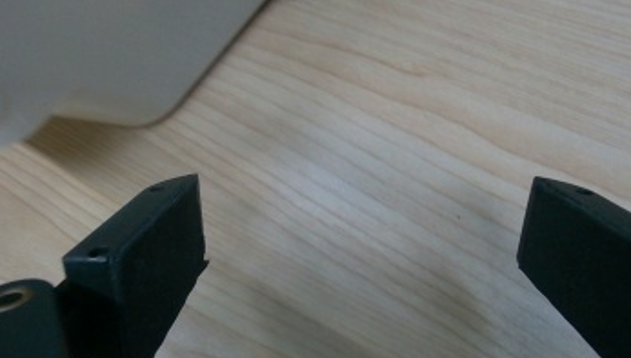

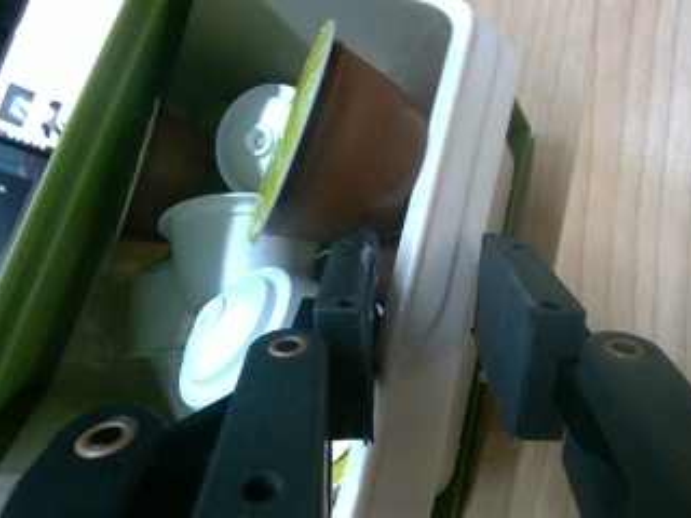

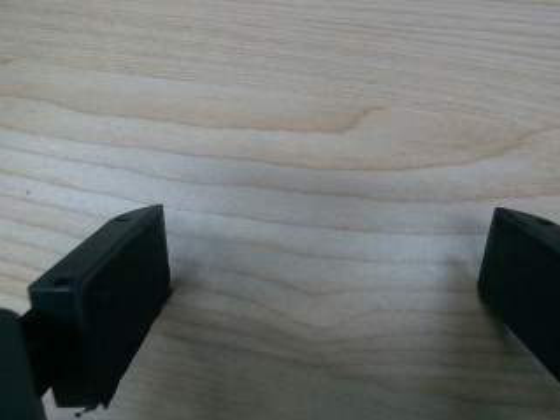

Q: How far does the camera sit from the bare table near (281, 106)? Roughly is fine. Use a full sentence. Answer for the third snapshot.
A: From the lens, the bare table near (281, 106) is about 0.13 meters away.
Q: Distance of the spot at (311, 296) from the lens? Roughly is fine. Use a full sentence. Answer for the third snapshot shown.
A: In camera coordinates, the spot at (311, 296) has a depth of 0.10 meters.
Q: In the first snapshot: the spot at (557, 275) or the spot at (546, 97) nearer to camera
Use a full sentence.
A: For the spot at (557, 275) versus the spot at (546, 97), closer to the camera is the spot at (557, 275).
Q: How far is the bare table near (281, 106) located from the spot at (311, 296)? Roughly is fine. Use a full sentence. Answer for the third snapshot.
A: Measured point to point, the bare table near (281, 106) and the spot at (311, 296) are 0.06 meters apart.
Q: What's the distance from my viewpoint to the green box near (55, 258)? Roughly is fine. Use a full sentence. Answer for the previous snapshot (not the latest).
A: The distance between the lens and the green box near (55, 258) is 0.11 meters.
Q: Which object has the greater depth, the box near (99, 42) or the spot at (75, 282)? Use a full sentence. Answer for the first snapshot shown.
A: Of the box near (99, 42) and the spot at (75, 282), the one with the larger depth is the box near (99, 42).
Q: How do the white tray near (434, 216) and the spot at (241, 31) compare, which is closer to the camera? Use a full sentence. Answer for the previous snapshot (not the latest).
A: The nearer to the camera, of the white tray near (434, 216) and the spot at (241, 31), is the white tray near (434, 216).
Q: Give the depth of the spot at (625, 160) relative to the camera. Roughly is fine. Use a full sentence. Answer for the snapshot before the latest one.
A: From the lens, the spot at (625, 160) is about 0.13 meters away.
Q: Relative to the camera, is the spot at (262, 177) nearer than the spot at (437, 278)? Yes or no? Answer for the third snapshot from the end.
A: no
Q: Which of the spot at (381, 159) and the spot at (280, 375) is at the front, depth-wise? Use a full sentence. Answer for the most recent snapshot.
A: Checking the spot at (381, 159) against the spot at (280, 375), the one with less depth is the spot at (280, 375).
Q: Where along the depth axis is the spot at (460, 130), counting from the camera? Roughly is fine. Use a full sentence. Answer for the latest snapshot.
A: Relative to the camera, the spot at (460, 130) sits at a depth of 0.12 meters.
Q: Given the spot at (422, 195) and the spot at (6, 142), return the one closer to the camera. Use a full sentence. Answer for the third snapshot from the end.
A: In the comparison between the spot at (422, 195) and the spot at (6, 142), the closer to the camera is the spot at (6, 142).
